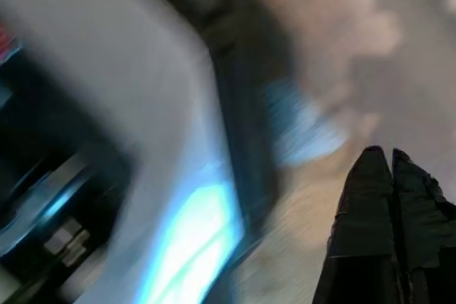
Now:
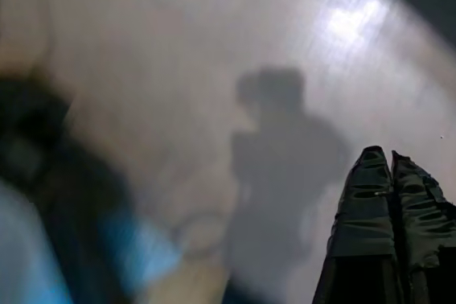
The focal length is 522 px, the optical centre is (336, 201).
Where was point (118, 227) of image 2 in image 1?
[280, 97]
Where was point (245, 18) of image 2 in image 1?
out of view
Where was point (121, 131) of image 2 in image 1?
out of view
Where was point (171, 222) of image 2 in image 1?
[337, 101]
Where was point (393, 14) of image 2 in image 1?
out of view
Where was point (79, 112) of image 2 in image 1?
out of view
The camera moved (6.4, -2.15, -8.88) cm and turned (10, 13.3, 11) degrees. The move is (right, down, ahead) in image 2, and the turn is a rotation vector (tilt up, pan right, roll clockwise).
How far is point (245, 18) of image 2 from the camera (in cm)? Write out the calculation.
Same point in image 1: out of view, so can't triangulate
Depth ≈ 60.6 cm
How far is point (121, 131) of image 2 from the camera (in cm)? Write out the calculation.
Same point in image 1: out of view, so can't triangulate
Depth ≈ 61.9 cm
